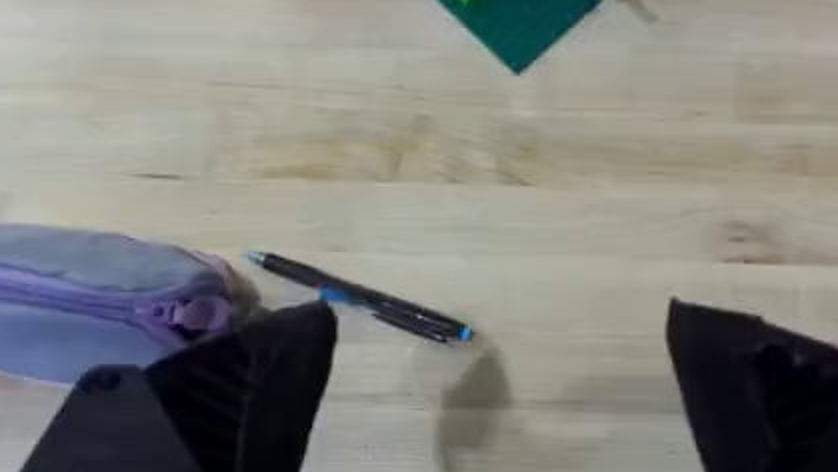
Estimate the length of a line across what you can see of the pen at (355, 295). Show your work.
True span ≈ 14.4 cm
Edges: (247, 254), (467, 339)
Span in the image = √((467 - 247)² + (339 - 254)²) = 236 px
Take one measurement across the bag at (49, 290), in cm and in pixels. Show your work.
True span ≈ 8.5 cm
Edges: (40, 378), (56, 229)
Span in the image = √((56 - 40)² + (378 - 229)²) = 150 px
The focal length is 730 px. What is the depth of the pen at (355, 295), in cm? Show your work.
Depth = focal length × true span / span in the image = 730 × 14.4 / 236 = 44.5 cm
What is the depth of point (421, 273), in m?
0.445
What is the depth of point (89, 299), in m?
0.356
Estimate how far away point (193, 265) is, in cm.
38.9
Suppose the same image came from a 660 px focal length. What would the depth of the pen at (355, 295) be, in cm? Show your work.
Depth = focal length × true span / span in the image = 660 × 14.4 / 236 = 40.3 cm
